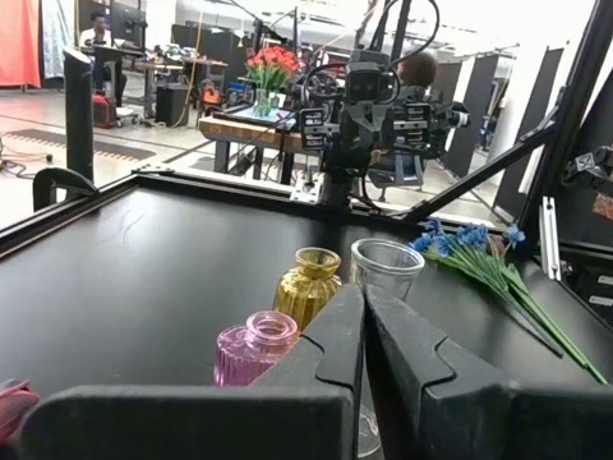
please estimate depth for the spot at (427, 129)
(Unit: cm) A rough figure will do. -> 57 cm
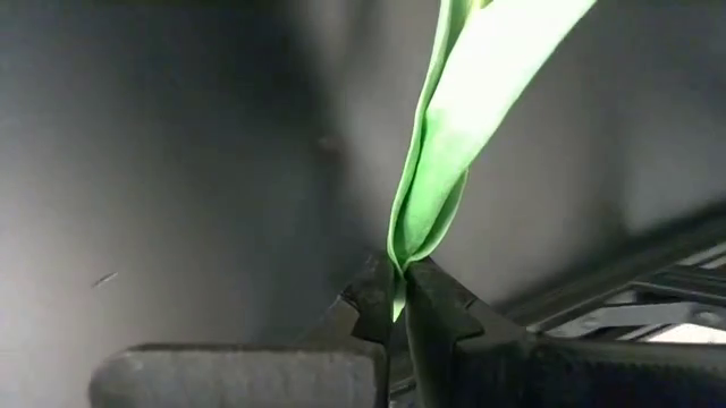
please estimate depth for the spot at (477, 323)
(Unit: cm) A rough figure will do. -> 6 cm
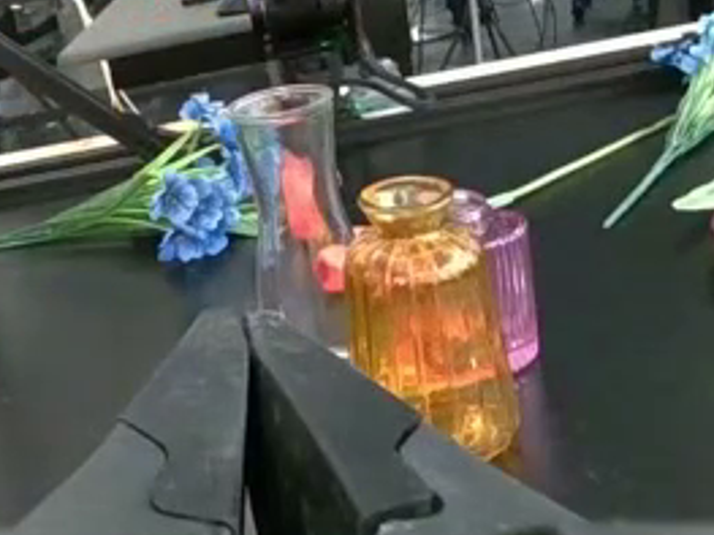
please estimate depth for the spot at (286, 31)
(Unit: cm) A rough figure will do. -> 71 cm
